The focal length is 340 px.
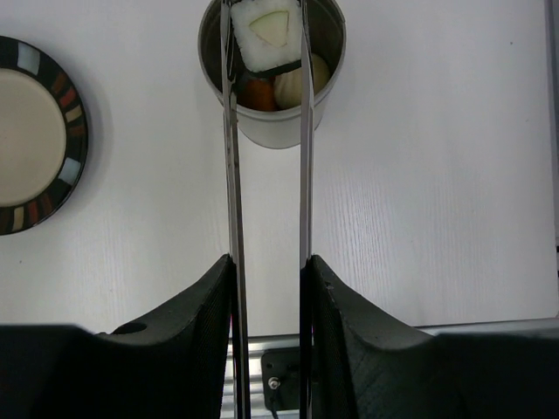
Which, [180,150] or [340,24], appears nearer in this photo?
[340,24]

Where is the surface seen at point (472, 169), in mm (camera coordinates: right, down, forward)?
(223, -49, 390)

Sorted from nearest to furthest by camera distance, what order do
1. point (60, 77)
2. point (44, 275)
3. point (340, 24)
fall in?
1. point (340, 24)
2. point (60, 77)
3. point (44, 275)

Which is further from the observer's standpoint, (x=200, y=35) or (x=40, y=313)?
(x=40, y=313)

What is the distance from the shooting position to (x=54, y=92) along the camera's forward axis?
0.38 m

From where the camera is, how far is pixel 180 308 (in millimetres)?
87

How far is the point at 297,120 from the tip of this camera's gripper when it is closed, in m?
0.16

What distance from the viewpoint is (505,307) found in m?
0.40

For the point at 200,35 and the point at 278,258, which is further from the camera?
the point at 278,258

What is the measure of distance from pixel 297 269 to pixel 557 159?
32.5 centimetres

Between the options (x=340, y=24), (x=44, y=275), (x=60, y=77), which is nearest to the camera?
(x=340, y=24)

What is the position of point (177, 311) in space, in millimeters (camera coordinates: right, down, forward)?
(-25, 25, 85)

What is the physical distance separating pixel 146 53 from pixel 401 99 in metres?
0.30

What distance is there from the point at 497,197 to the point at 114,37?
48.2cm

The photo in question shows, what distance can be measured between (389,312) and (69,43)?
1.608 feet

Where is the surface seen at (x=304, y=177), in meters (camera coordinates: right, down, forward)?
(0.029, -0.040, 0.394)

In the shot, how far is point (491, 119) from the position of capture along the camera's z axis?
0.39 metres

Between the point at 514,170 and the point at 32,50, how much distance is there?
55.9cm

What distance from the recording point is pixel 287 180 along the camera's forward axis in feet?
1.30

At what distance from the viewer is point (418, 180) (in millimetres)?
392

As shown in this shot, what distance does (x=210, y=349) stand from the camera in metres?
0.08

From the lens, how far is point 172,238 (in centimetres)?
40.2

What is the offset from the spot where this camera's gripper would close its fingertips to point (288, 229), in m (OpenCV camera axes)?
(0.014, -0.001, 0.249)

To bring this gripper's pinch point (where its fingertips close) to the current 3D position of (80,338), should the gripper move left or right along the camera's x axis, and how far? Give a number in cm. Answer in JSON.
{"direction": "left", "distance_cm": 1.6}

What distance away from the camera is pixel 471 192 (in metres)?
0.39

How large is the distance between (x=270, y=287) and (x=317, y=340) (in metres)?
0.31

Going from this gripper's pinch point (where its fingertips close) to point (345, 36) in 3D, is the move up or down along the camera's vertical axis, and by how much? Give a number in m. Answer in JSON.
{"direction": "up", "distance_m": 0.142}
